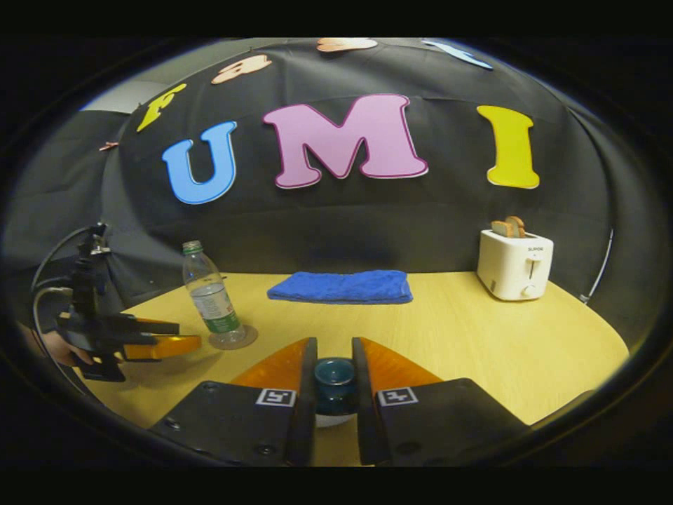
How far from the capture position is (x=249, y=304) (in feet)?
1.560

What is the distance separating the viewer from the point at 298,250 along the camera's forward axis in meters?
0.593

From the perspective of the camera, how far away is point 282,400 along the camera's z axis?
5.8 cm

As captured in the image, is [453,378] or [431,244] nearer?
[453,378]

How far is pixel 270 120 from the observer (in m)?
0.410

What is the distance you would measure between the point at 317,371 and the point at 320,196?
468mm

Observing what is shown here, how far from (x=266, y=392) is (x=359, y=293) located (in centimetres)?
40.3

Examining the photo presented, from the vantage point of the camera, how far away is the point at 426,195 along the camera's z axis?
17.72 inches

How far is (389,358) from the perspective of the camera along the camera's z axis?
10.4 cm

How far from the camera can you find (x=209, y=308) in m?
0.279

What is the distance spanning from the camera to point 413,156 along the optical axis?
1.339ft

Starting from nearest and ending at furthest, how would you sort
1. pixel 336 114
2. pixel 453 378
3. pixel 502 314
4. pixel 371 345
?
pixel 371 345, pixel 453 378, pixel 502 314, pixel 336 114

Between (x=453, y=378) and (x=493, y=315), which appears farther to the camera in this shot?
(x=493, y=315)

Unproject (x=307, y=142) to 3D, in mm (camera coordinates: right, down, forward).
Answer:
(-66, -300, 433)

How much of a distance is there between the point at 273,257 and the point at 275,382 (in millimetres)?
571

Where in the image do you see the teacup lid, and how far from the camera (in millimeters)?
[334,372], 98 millimeters

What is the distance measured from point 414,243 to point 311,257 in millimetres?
284

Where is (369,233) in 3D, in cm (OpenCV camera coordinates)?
(8.3, -5.3, 52.8)
